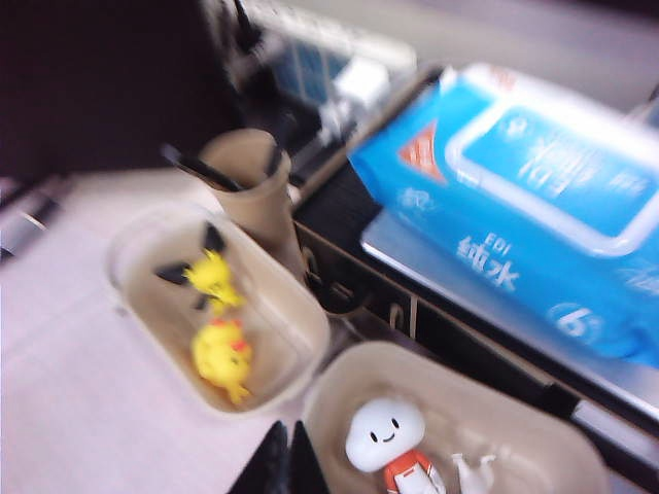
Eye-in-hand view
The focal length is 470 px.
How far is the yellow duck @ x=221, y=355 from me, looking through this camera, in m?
0.362 m.
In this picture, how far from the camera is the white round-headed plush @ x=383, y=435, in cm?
31.5 cm.
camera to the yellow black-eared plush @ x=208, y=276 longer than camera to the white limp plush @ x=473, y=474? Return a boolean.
True
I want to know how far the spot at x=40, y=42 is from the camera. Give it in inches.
13.8 in.
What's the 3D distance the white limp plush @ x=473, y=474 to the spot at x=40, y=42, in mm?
442 mm.
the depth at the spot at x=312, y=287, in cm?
38.7 cm.
